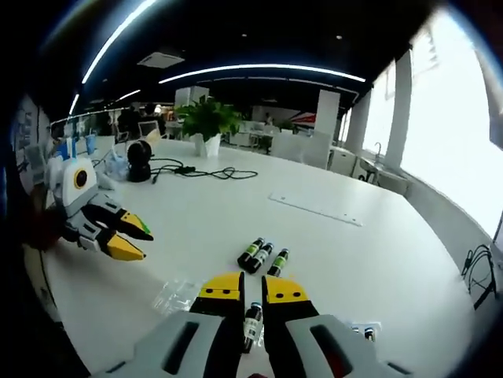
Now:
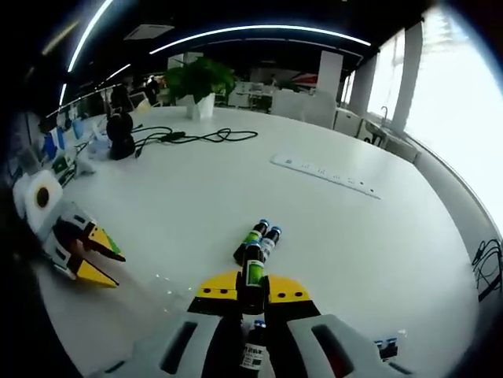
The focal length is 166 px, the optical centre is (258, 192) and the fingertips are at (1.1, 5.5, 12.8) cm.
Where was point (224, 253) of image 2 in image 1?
[229, 259]
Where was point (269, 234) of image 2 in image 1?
[265, 247]
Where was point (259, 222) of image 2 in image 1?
[257, 239]
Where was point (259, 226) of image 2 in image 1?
[257, 242]
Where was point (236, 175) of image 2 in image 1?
[240, 206]
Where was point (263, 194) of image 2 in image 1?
[262, 221]
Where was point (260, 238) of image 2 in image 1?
[258, 249]
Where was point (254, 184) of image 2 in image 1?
[254, 214]
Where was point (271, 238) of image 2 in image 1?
[266, 249]
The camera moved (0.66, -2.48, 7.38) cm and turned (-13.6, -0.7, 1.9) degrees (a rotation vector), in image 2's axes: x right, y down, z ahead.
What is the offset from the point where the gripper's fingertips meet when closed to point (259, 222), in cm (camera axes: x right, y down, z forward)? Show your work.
Match in image 1: (257, 239)
Lens distortion: too large to triangulate
Depth by eye: about 22.4 cm
Right of the camera = (x - centre x) * depth / focal length = (259 - 258) * 22.4 / 166 = 0.1 cm
Down from the camera = (y - centre y) * depth / focal length = (222 - 192) * 22.4 / 166 = 4.0 cm
Offset = (right, down, depth) - fingertips = (0.1, 4.0, 22.4) - (1.1, 5.5, 12.8) = (-1.0, -1.5, 9.6) cm
Would the fingertips close on that exact spot? no
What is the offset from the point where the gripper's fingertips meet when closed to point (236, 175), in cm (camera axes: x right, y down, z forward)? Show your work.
Match in image 1: (240, 206)
Lens distortion: small
With the camera's turn undone = (240, 206) rotated by (13.6, 0.7, -1.9) degrees = (242, 167)
Parallax in y = 167 - 175 = -8 px, too small to triangulate
Depth by eye: about 34.4 cm
Right of the camera: about -4.4 cm
Down from the camera: about -3.7 cm
Offset = (right, down, depth) - fingertips = (-4.4, -3.7, 34.4) - (1.1, 5.5, 12.8) = (-5.5, -9.2, 21.6) cm
Would the fingertips close on that exact spot? no
